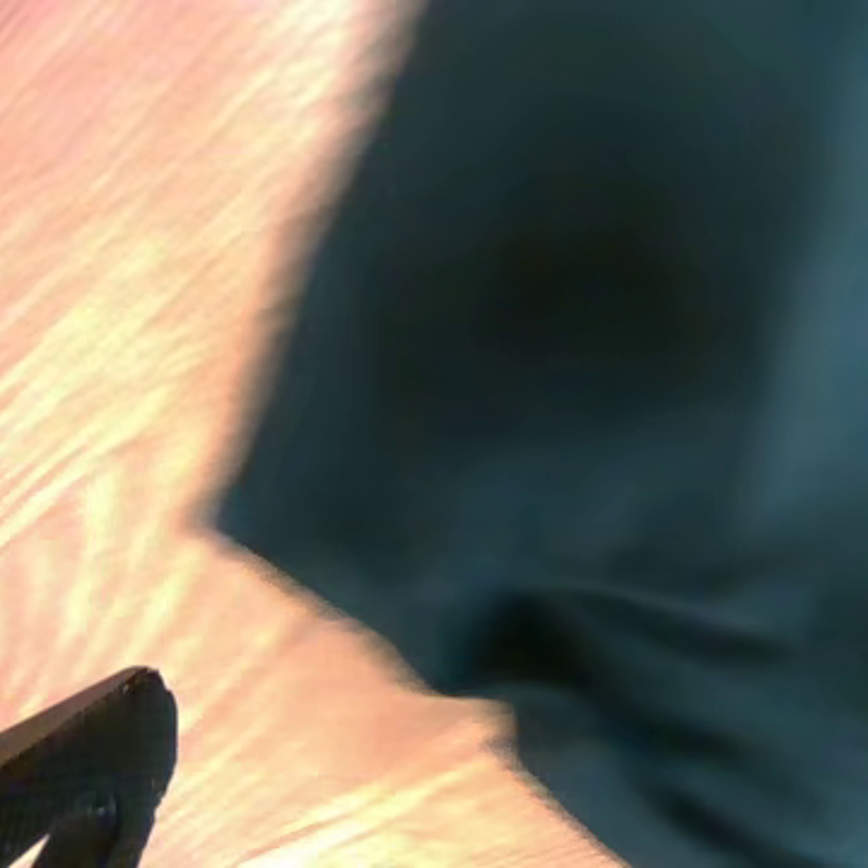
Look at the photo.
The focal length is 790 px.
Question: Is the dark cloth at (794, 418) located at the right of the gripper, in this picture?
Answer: yes

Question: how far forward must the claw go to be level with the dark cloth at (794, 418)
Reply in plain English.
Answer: The axial distance from the jaws to the dark cloth at (794, 418) is 0.090 meters.

